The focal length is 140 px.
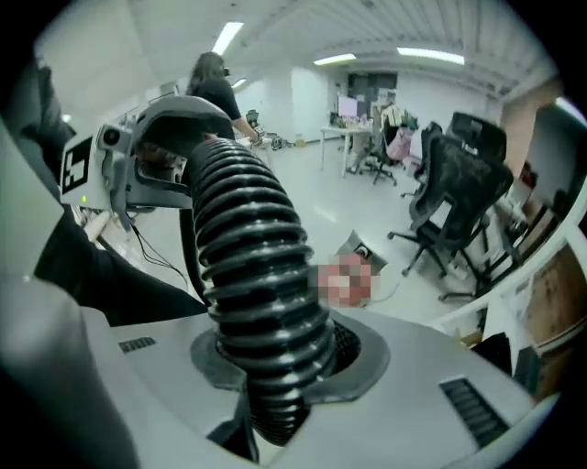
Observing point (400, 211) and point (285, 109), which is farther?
point (285, 109)

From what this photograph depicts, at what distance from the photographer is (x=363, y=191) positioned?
1812 mm

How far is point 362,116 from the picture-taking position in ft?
6.798

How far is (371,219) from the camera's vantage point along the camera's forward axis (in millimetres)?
1411

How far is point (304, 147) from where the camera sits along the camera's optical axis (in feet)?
12.570

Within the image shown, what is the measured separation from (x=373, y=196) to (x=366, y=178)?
1.965 ft

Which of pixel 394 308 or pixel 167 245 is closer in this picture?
pixel 394 308

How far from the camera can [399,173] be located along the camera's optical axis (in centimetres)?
227.0

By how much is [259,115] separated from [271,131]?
36.72 inches

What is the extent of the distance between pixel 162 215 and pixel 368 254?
3018 mm

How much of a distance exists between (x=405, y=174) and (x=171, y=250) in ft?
13.537

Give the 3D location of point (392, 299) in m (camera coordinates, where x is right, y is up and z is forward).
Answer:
(0.731, -0.497, 0.815)

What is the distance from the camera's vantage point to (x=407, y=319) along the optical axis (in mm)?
695

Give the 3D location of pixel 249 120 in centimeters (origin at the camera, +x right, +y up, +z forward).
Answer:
(-158.6, 418.6, 426.5)

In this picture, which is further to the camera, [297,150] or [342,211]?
[297,150]

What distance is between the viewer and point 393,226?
1303 millimetres

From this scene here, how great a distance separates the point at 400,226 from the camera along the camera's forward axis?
129.1 centimetres
